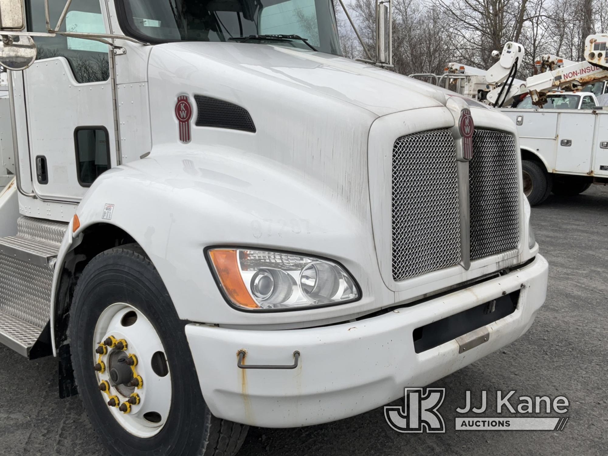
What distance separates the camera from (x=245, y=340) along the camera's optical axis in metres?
2.08

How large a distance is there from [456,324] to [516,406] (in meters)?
1.12

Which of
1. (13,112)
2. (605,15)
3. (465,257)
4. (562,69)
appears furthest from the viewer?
(605,15)

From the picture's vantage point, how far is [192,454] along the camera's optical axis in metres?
2.34

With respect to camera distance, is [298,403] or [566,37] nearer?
[298,403]

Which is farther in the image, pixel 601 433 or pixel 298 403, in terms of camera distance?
pixel 601 433

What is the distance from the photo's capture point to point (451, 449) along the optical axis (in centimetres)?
292

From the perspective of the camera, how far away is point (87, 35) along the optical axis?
109 inches

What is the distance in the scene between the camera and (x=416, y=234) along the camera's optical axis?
2.46 meters

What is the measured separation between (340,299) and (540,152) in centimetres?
930

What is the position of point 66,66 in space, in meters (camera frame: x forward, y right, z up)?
(3.49, -1.40, 0.95)

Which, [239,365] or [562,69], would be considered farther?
[562,69]

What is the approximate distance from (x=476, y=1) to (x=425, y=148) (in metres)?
30.6

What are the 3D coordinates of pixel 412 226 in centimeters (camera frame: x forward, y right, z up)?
(244, 45, 1)

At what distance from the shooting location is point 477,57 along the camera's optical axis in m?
30.8

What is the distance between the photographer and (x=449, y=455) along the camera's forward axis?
287 cm

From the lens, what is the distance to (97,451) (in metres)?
2.88

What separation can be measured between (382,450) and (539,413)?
3.30 feet

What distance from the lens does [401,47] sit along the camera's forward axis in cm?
1460

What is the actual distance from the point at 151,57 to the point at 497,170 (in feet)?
5.91

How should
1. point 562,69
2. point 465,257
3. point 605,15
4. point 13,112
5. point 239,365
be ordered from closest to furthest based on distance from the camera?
1. point 239,365
2. point 465,257
3. point 13,112
4. point 562,69
5. point 605,15

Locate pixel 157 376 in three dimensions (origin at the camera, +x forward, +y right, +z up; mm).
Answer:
(2430, -604, -610)

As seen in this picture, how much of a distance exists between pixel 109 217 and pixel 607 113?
9.36 m
